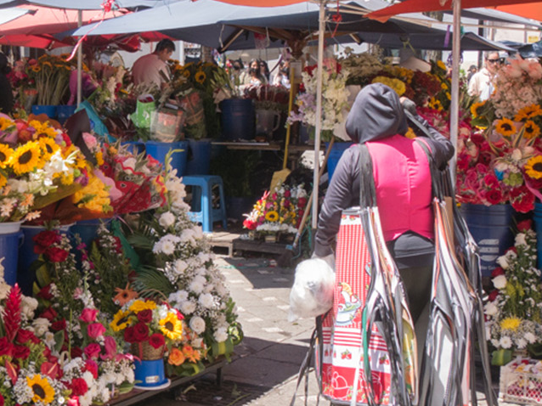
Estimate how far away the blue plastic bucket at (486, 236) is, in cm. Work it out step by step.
Edges: (463, 203), (487, 279)
Actual size ≈ 42.1 cm
Size in pixels = √((487 − 463)² + (279 − 203)²) = 80 px
Focal length ≈ 1090 px
Depth = focal length × actual size ÷ size in pixels = 1090 × 42.1 ÷ 80 = 573.6 cm
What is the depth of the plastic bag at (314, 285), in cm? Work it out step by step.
Edges: (316, 256), (308, 318)
Actual size ≈ 25.2 cm
Size in pixels = √((316 − 308)² + (318 − 256)²) = 63 px
Depth = focal length × actual size ÷ size in pixels = 1090 × 25.2 ÷ 63 = 436.0 cm
